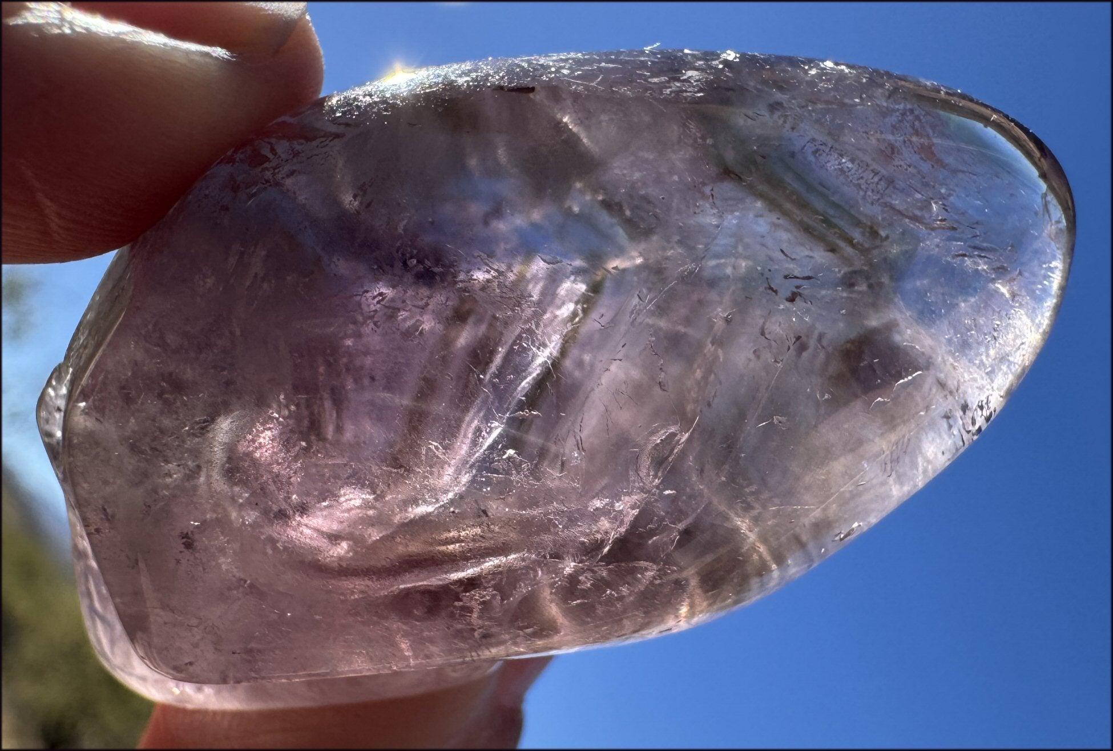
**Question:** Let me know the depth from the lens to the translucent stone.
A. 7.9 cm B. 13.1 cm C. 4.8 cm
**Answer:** C

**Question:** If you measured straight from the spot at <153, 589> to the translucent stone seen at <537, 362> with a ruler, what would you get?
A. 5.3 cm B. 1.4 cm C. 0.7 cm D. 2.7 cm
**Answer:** D

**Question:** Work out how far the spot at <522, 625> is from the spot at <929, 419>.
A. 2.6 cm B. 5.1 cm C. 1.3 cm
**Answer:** A

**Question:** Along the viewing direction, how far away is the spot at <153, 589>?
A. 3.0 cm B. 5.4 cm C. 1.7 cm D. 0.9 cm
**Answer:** B

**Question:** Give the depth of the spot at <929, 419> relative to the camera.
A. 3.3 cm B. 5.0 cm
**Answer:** B

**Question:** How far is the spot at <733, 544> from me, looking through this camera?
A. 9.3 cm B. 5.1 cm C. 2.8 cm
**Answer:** B

